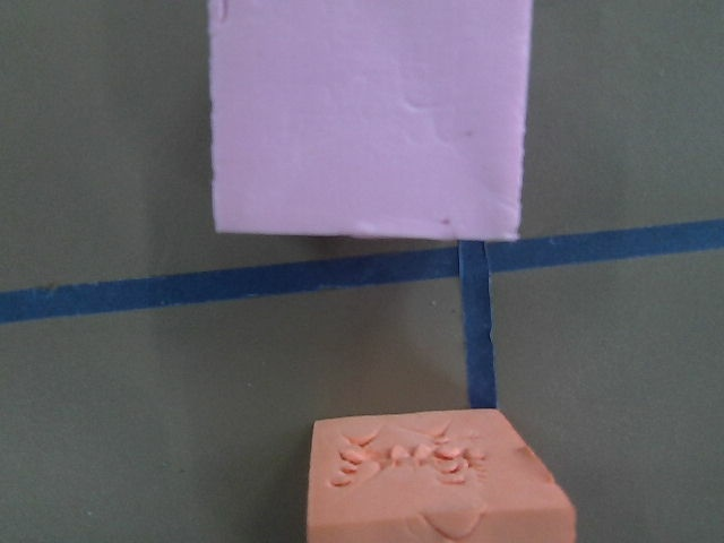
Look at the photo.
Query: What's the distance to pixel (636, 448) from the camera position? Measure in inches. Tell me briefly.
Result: That's 7 in.
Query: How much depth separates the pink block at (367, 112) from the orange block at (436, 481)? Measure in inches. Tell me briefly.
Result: Approximately 1 in.
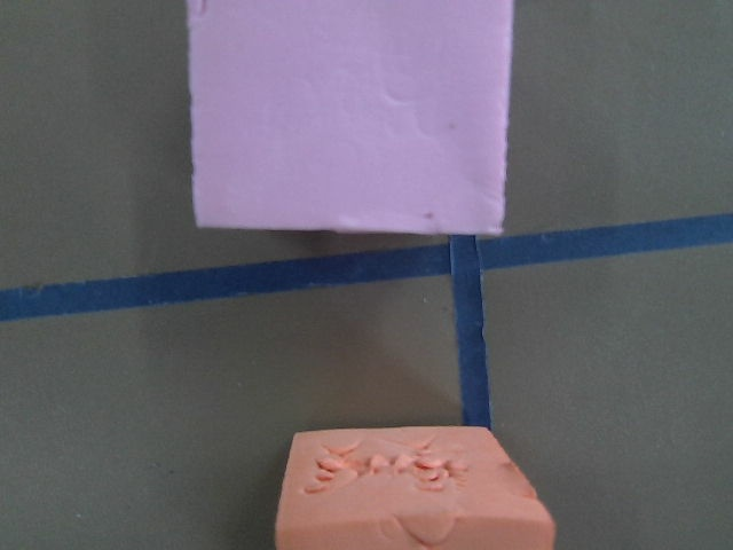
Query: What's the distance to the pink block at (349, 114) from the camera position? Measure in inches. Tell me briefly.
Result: That's 4 in.
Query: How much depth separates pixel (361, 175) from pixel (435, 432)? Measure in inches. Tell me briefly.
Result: Approximately 2 in.
